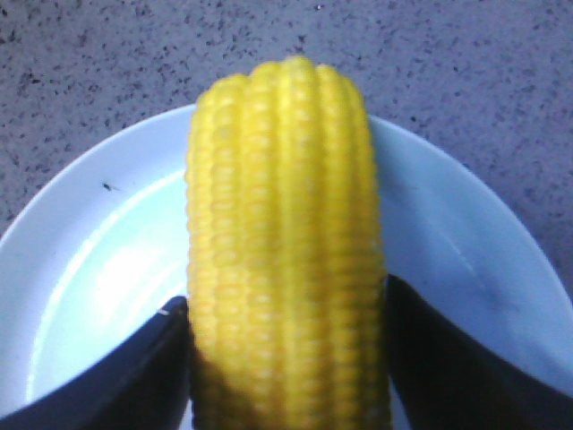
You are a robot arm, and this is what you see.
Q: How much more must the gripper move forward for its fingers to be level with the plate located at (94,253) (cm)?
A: 3.4 centimeters.
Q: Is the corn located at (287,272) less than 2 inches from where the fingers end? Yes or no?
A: Yes.
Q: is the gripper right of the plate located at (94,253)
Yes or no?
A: Yes.
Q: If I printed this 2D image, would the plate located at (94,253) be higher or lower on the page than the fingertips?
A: Higher.
